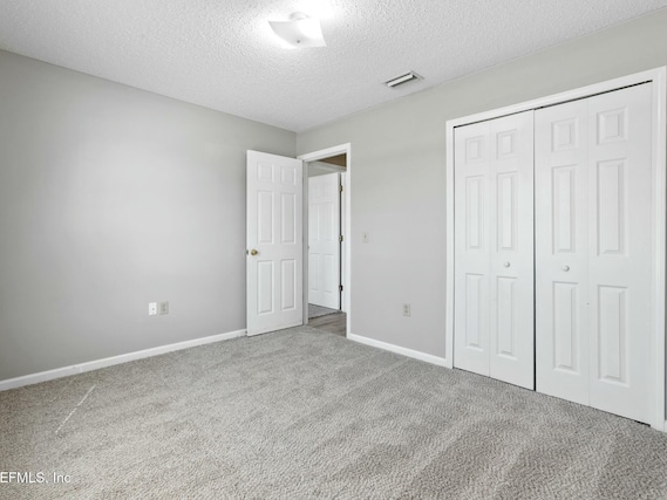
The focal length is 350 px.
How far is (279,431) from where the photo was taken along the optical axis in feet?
6.60

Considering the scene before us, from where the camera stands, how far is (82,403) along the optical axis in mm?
2272

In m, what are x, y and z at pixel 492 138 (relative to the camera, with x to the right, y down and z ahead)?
(1.24, -0.87, 2.81)

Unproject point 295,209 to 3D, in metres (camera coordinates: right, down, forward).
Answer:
(-0.47, -0.51, 4.34)

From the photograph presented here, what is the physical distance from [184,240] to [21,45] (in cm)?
185

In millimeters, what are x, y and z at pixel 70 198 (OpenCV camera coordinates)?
(-2100, -412, 2726)

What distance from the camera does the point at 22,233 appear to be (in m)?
2.51

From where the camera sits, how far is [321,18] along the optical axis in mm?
2157

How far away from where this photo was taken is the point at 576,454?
6.13 ft

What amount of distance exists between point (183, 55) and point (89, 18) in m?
0.59

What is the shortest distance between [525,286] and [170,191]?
3.16m

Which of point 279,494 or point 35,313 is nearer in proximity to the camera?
point 279,494

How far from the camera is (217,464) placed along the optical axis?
170cm

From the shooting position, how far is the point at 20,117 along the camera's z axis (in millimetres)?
2493

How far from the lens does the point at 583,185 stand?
7.91 ft

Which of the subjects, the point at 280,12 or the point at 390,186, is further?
the point at 390,186

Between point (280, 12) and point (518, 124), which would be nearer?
point (280, 12)

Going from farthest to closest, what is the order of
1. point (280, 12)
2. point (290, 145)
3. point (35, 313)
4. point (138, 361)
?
point (290, 145) → point (138, 361) → point (35, 313) → point (280, 12)

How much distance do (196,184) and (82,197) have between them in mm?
1008

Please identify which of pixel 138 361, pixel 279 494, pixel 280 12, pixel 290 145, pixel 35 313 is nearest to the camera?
pixel 279 494

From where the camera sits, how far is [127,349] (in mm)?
3064

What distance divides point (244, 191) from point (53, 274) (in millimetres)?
1933

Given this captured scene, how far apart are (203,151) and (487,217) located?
9.04 ft
